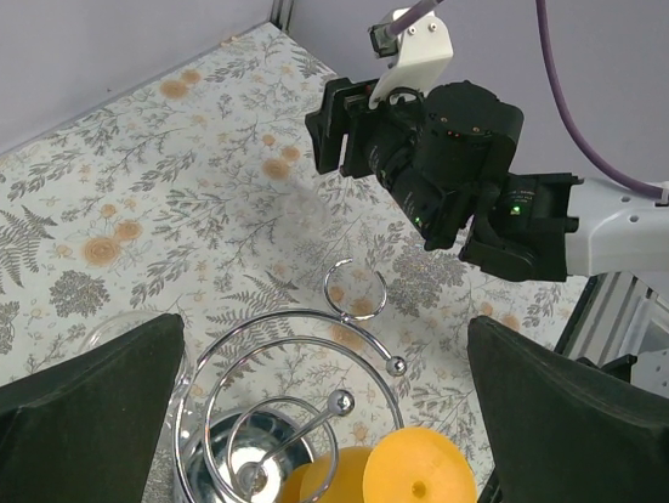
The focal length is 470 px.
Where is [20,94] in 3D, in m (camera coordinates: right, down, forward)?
(-0.377, -0.189, 0.565)

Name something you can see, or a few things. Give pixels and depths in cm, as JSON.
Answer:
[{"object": "rack", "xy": [324, 373], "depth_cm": 56.0}]

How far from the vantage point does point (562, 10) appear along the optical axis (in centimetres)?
61.7

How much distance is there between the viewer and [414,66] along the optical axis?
37.0 centimetres

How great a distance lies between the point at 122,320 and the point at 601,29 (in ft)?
2.251

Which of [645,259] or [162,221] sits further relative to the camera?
[162,221]

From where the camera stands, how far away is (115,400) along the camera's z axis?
0.338 ft

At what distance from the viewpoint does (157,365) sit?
0.127 metres

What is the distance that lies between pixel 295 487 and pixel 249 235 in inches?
12.40

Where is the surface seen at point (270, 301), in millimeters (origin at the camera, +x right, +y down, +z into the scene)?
(-80, 63, 587)

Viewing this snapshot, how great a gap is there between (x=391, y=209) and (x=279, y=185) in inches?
6.72

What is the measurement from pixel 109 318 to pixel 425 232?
0.365 m

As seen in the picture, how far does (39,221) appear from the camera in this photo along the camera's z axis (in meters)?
0.559

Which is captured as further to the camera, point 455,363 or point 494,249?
point 455,363

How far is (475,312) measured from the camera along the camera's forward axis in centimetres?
66.1

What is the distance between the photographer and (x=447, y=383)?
1.951ft

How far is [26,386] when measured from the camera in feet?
0.286

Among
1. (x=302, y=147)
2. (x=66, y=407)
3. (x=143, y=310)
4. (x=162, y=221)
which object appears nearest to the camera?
(x=66, y=407)
